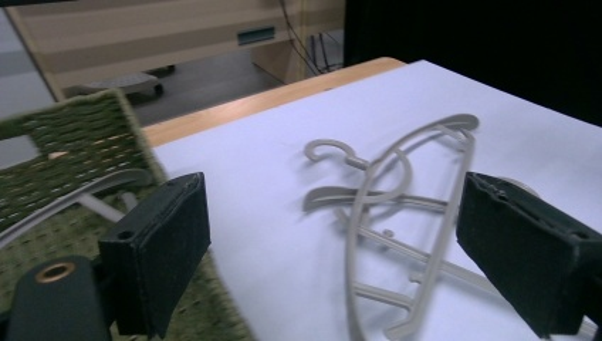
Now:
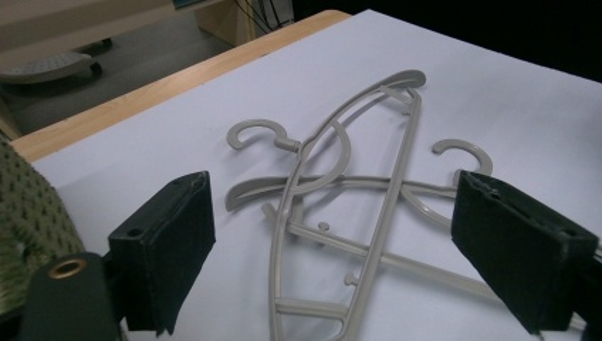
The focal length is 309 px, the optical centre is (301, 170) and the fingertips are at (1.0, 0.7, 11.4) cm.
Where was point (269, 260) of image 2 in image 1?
[344, 252]
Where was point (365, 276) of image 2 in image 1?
[428, 276]
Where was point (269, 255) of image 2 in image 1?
[343, 248]
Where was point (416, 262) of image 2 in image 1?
[474, 272]
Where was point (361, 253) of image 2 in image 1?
[422, 259]
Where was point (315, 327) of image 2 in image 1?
[382, 314]
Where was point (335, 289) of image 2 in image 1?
[400, 285]
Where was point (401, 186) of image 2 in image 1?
[457, 209]
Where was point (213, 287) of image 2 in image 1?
[291, 272]
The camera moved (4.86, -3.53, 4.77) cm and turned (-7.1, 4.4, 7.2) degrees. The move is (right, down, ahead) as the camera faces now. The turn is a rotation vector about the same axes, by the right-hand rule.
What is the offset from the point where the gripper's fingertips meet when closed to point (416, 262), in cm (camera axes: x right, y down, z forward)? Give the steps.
Match in image 1: (474, 272)
Lens distortion: small
Without the rotation = (474, 272) rotated by (7.1, -4.4, -7.2) degrees = (448, 209)
Parallax in y = 209 - 262 = -53 px
Pixels from centre = 209 - 170 = 39 px
Depth = (focal length × move down - pixels from centre × move ahead) / parallax = (309 × (-3.53) - 39 × 4.77) / (-53) = (-1090.77 - 186.03) / (-53) = -1276.8 / (-53) = 24.1 cm
Right of the camera = (x - centre x) × depth / focal length = (416 - 301) × 24.1 / 309 = 9.0 cm
Down from the camera = (y - centre y) × depth / focal length = (262 - 170) × 24.1 / 309 = 7.2 cm
Offset = (right, down, depth) - fingertips = (9.0, 7.2, 24.1) - (1.0, 0.7, 11.4) = (8.0, 6.5, 12.7) cm
Between the fingers? no
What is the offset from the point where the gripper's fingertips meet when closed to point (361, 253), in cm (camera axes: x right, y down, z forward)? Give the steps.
Match in image 1: (422, 259)
Lens distortion: small
Without the rotation = (422, 259) rotated by (7.1, -4.4, -7.2) degrees = (400, 204)
Parallax in y = 204 - 253 = -49 px
Pixels from centre = 204 - 170 = 34 px
Depth = (focal length × move down - pixels from centre × move ahead) / parallax = (309 × (-3.53) - 34 × 4.77) / (-49) = (-1090.77 - 162.18) / (-49) = -1252.95 / (-49) = 25.6 cm
Right of the camera = (x - centre x) × depth / focal length = (361 - 301) × 25.6 / 309 = 5.0 cm
Down from the camera = (y - centre y) × depth / focal length = (253 - 170) × 25.6 / 309 = 6.9 cm
Offset = (right, down, depth) - fingertips = (5.0, 6.9, 25.6) - (1.0, 0.7, 11.4) = (4.0, 6.2, 14.2) cm
Between the fingers? no
